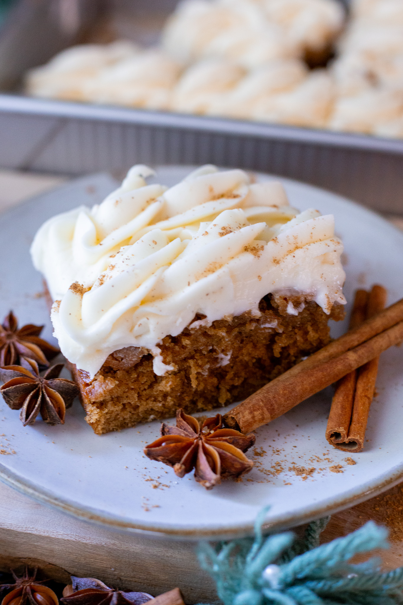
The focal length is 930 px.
Q: Please verify whether the lens is less than 52 cm from the cinnamon stick at <365, 383>.
A: Yep.
Q: Could you work out the distance between the cinnamon stick at <365, 383> and the star anise pod at <202, 449>?
A: 5 cm.
Q: What is the depth value of the star anise pod at <202, 449>?
A: 24 cm.
Q: For this image, is the gingerbread cake at <186, 293> less than 50 cm away from the camera?
A: Yep.
Q: What is the depth value of the spot at pixel <227, 469>?
A: 23 cm.
Q: How far apart, point to point, are the gingerbread cake at <186, 293> and the spot at pixel <227, 469>?
A: 5 cm.
Q: Is the separation between the spot at pixel <396, 262> and the camera under 60 cm?
A: Yep.
